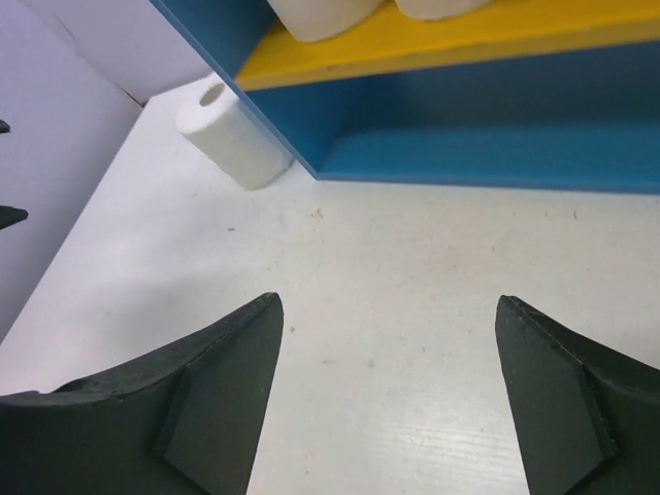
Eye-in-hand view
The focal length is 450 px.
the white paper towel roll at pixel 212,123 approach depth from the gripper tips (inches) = 12.5
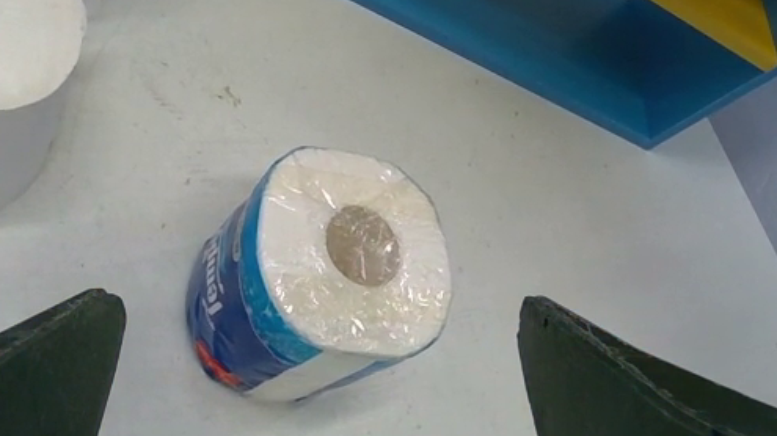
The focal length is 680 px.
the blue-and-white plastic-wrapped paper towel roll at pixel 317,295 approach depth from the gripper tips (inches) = 3.2
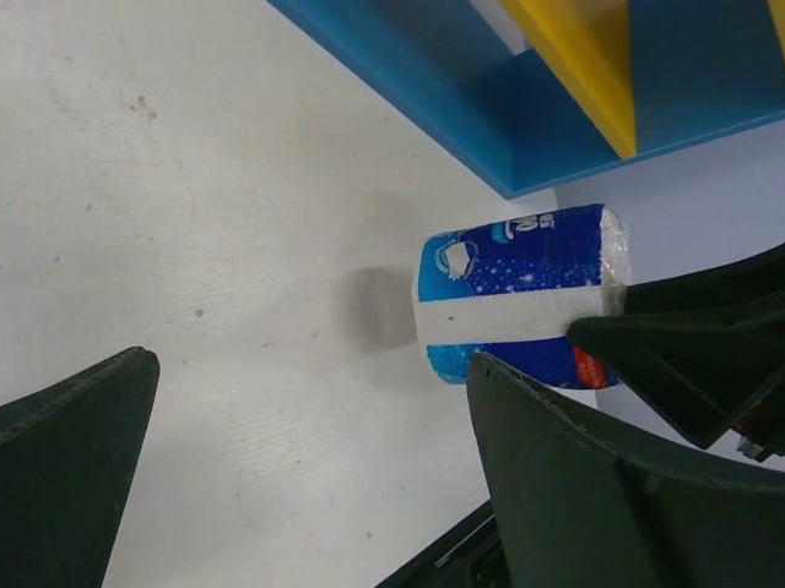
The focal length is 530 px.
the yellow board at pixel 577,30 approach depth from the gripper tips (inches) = 14.9
